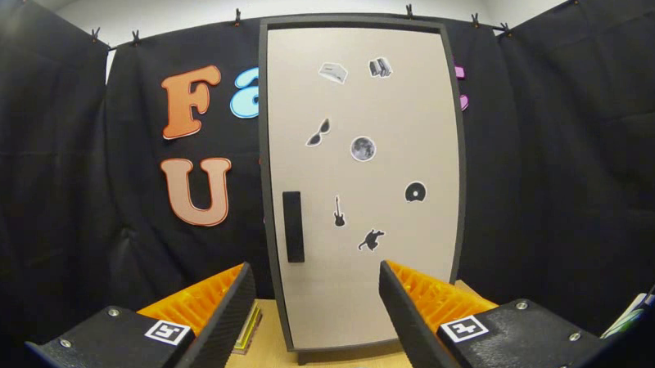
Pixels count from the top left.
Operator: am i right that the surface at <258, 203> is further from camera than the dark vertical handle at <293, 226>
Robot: yes
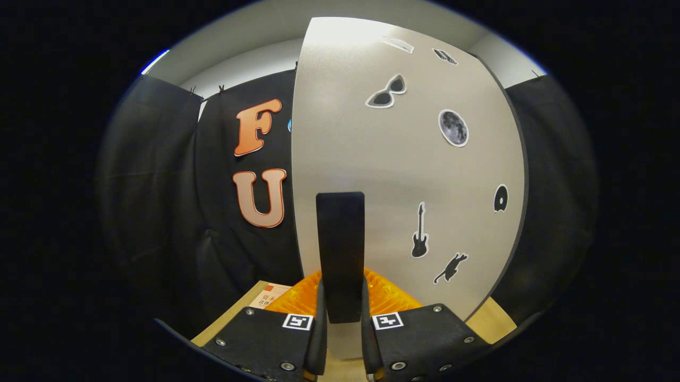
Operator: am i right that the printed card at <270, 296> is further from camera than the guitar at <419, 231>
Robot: yes
